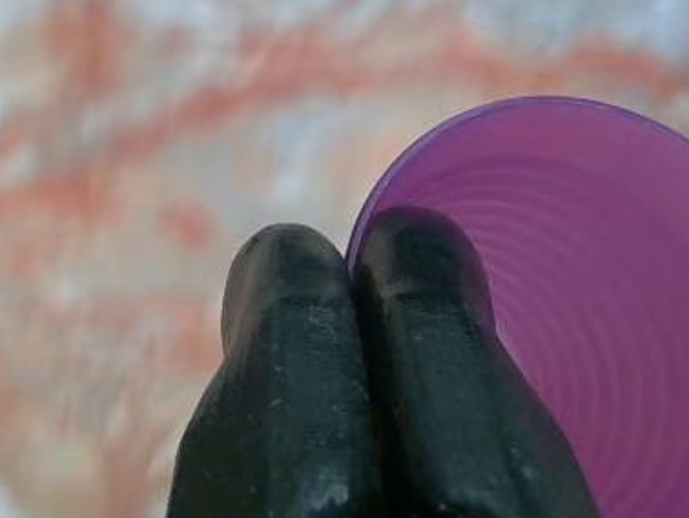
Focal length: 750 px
<question>Which is closer to where the photo was taken from, the point at (529,20) or the point at (133,126)? Answer in JSON.</question>
<answer>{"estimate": "point at (133,126)"}</answer>
<question>Which is closer to where the photo was taken from, the point at (558,199) or the point at (285,143)? Answer in JSON.</question>
<answer>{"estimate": "point at (558,199)"}</answer>
<question>Which is closer to where the photo was taken from, the point at (46,289) or the point at (607,81)? Answer in JSON.</question>
<answer>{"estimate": "point at (46,289)"}</answer>
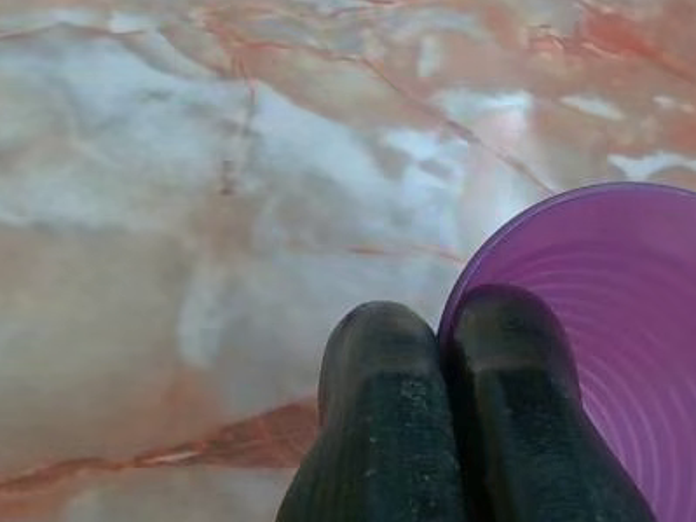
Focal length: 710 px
<question>Which is closer to where the photo was taken from, the point at (203,25) or the point at (7,196)? Answer in JSON.</question>
<answer>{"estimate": "point at (7,196)"}</answer>
<question>Which is closer to where the photo was taken from, the point at (398,82) or the point at (681,379)? Answer in JSON.</question>
<answer>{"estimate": "point at (681,379)"}</answer>
<question>Which is closer to where the photo was taken from, the point at (429,215) or the point at (618,498)? Answer in JSON.</question>
<answer>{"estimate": "point at (618,498)"}</answer>
